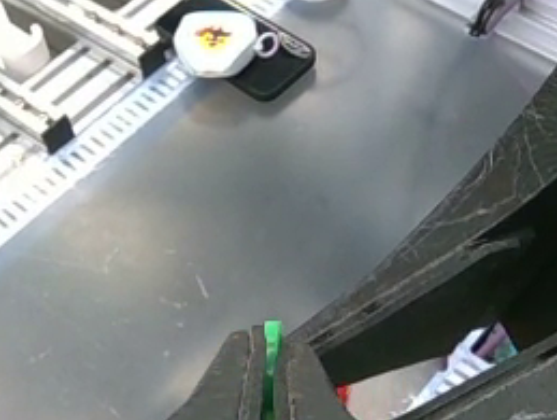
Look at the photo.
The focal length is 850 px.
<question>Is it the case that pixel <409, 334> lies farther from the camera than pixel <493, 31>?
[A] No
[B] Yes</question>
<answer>A</answer>
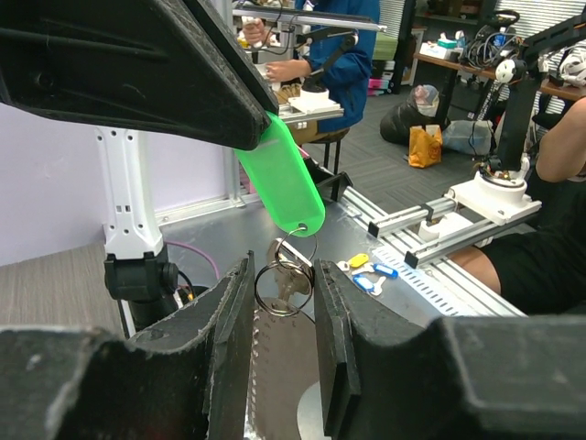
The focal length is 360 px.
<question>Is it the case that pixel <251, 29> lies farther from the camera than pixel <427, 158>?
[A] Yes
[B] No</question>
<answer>B</answer>
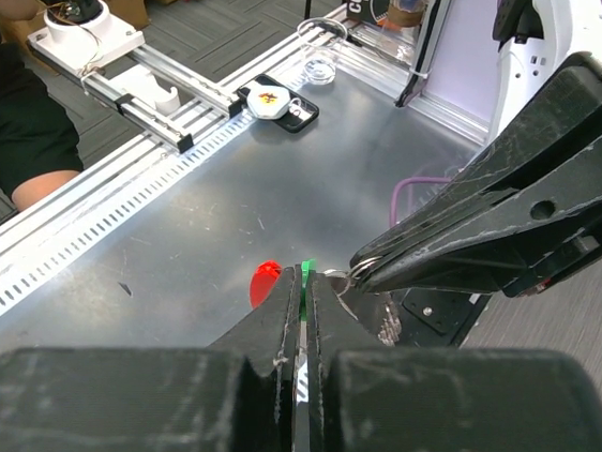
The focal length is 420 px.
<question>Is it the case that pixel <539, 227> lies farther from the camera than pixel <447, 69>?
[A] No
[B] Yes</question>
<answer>A</answer>
